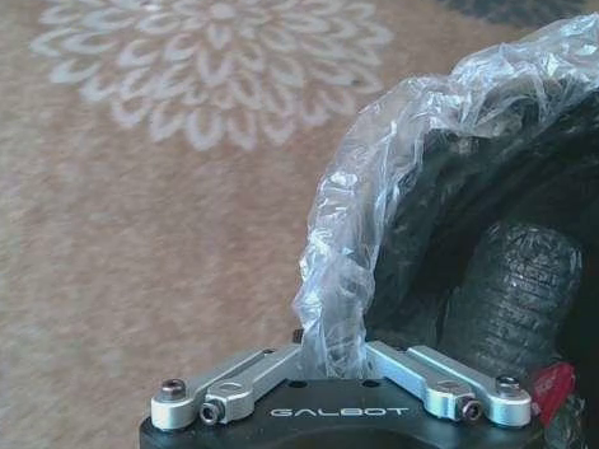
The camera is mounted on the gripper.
which one is more distant pixel 82,177 or pixel 0,327

pixel 82,177

Do you think pixel 70,346 or pixel 163,172 is closer to the camera?

pixel 70,346

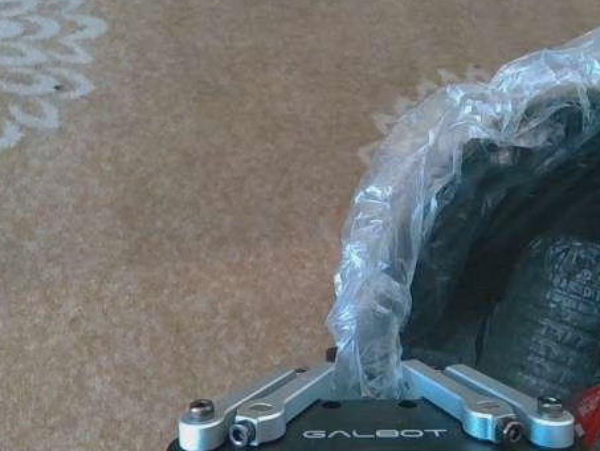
which one is more distant pixel 359,293 or pixel 23,23

pixel 23,23

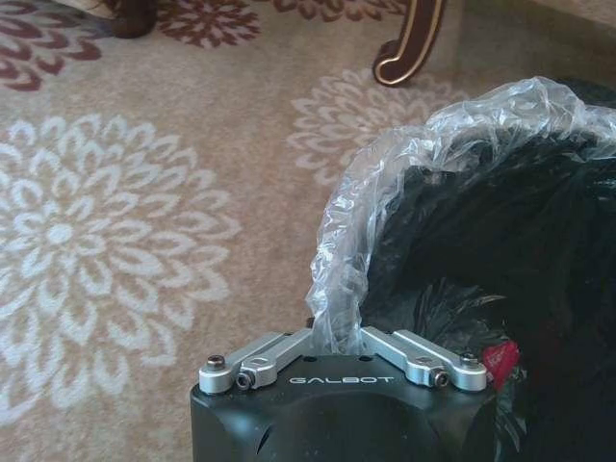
which one is more distant pixel 32,23 or pixel 144,398

pixel 32,23

